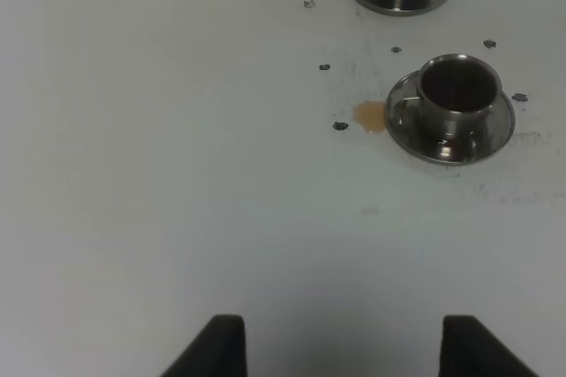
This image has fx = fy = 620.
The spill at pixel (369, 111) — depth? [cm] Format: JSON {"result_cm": 46.4}
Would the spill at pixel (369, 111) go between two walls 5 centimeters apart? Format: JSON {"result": true}
